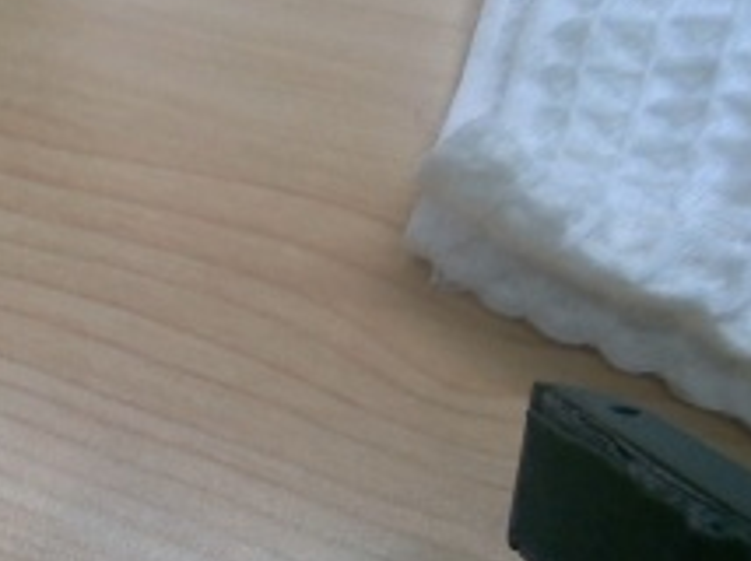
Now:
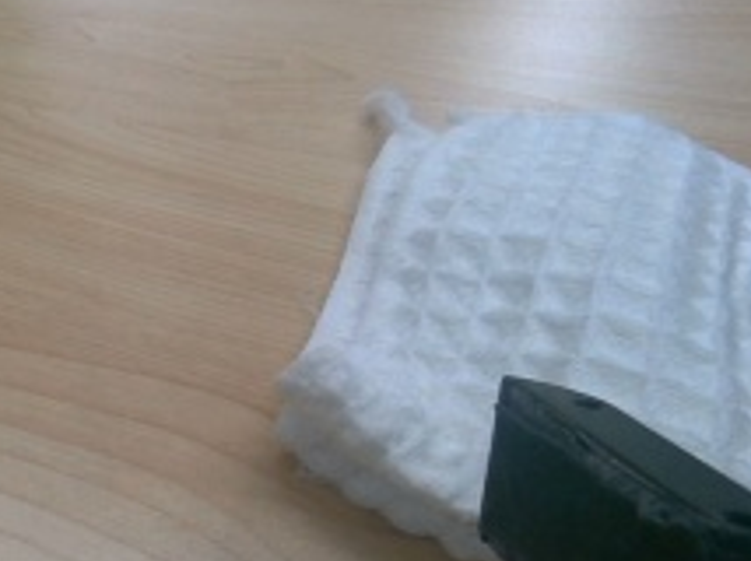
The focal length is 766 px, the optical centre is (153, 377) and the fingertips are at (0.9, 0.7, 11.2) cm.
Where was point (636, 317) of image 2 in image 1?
out of view
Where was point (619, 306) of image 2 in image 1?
out of view
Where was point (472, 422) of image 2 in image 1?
[650, 210]
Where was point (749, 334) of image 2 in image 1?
out of view
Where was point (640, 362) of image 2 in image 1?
out of view
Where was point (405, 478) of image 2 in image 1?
[587, 259]
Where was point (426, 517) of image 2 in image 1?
[590, 319]
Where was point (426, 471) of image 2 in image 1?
[610, 253]
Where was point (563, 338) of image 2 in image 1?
out of view
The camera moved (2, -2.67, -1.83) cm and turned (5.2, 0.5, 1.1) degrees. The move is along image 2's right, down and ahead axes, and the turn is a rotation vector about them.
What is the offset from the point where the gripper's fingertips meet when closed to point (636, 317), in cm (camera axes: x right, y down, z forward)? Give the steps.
Match in image 1: out of view, so can't triangulate
Depth: about 15.7 cm
Right of the camera = (x - centre x) * depth / focal length = (636 - 153) * 15.7 / 766 = 9.9 cm
Down from the camera = (y - centre y) * depth / focal length = (317 - 377) * 15.7 / 766 = -1.2 cm
From the fingertips = (right, down, depth) - fingertips = (9.9, -1.2, 15.7) - (0.9, 0.7, 11.2) = (9.0, -1.9, 4.5) cm
Would the fingertips close on that exact spot? no
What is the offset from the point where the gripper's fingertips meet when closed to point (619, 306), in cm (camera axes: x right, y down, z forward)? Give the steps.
Match in image 1: out of view, so can't triangulate
Depth: about 15.9 cm
Right of the camera = (x - centre x) * depth / focal length = (619 - 153) * 15.9 / 766 = 9.7 cm
Down from the camera = (y - centre y) * depth / focal length = (306 - 377) * 15.9 / 766 = -1.5 cm
From the fingertips = (right, down, depth) - fingertips = (9.7, -1.5, 15.9) - (0.9, 0.7, 11.2) = (8.8, -2.2, 4.7) cm
Would the fingertips close on that exact spot? no
